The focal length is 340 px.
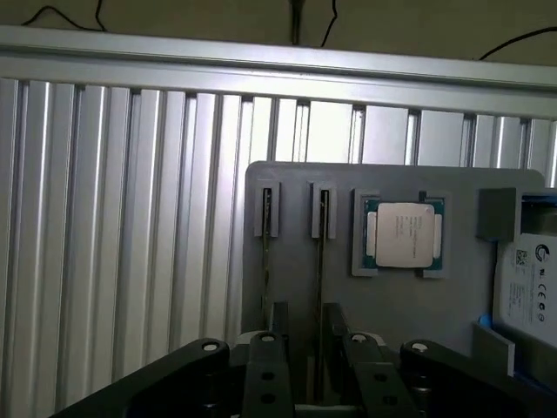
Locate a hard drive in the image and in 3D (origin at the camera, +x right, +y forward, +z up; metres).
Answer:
[526, 288], at (0.147, 0.199, -0.045)

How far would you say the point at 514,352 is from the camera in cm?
20.0

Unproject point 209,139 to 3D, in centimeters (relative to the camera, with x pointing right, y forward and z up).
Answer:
(-4.9, 24.4, 5.2)

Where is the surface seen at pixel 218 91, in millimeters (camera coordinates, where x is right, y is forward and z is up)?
(-42, 243, 86)

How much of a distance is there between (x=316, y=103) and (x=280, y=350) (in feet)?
0.610

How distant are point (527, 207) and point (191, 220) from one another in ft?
0.708

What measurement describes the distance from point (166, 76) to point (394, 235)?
0.630ft

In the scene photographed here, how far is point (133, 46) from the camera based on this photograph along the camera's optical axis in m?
0.241

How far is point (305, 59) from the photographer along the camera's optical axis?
24.0 cm

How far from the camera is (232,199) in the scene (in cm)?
24.4

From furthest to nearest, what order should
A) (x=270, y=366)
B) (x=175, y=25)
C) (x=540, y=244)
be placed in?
1. (x=175, y=25)
2. (x=540, y=244)
3. (x=270, y=366)

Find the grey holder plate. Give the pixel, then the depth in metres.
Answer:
(452, 305), 0.236 metres

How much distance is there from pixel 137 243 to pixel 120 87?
0.368 feet

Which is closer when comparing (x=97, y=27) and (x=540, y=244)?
(x=540, y=244)

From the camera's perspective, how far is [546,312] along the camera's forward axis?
7.31 inches

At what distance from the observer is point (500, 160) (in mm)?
242

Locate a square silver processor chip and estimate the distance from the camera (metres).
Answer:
[402,236], 0.221 metres

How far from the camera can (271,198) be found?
0.700ft

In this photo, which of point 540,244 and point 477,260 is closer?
point 540,244

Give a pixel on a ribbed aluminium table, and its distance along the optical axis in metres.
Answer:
(131, 219), 0.247 metres

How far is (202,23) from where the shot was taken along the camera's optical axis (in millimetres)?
1079
